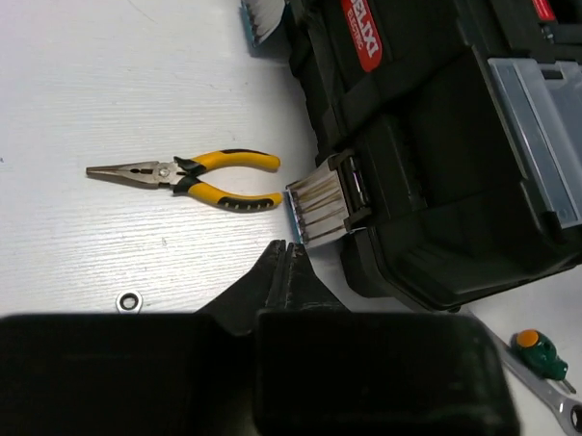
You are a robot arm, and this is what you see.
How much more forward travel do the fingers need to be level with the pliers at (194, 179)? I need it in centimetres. 14.7
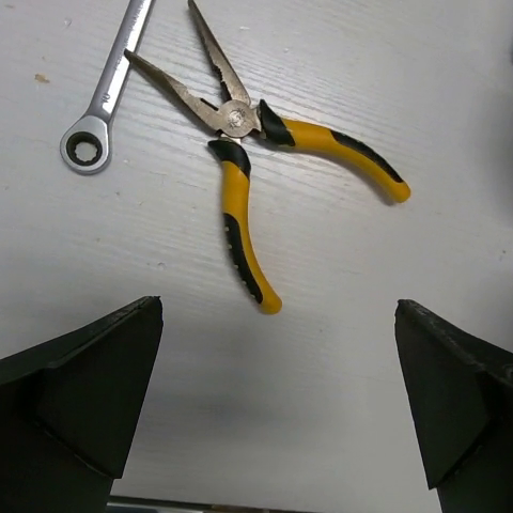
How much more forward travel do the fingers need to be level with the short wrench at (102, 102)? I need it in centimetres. 10.6
